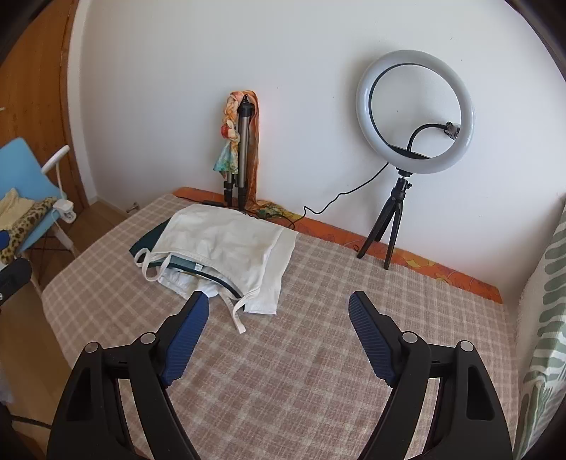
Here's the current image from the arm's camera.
* **the small tripod located at [385, 219]-the scarf located at [226, 158] closer to camera:** The small tripod.
* **depth at the spot at pixel [260, 418]:** 8.3 inches.
* **depth at the spot at pixel [242, 254]:** 15.4 inches.
* **range the spot at pixel [260, 418] to the small tripod located at [385, 219]:** 17.1 inches.
* **estimated 3D distance, the spot at pixel [223, 104] to the scarf located at [226, 158]:** 6.4 inches.
* **camera proximity the spot at pixel [114, 153] vs the spot at pixel [116, 291]:** The spot at pixel [116, 291].
* **depth reading for the spot at pixel [223, 104]:** 20.0 inches.
* **the spot at pixel [330, 381] camera range:** 10.2 inches.
